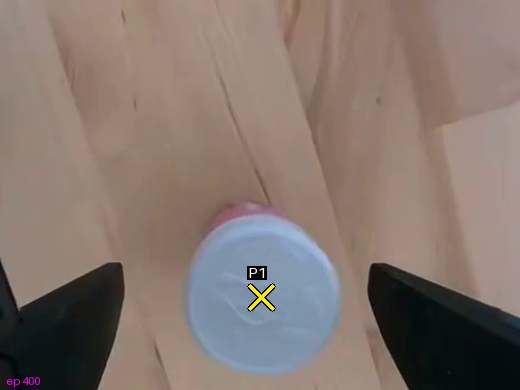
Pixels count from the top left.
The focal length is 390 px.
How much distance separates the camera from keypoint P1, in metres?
0.091
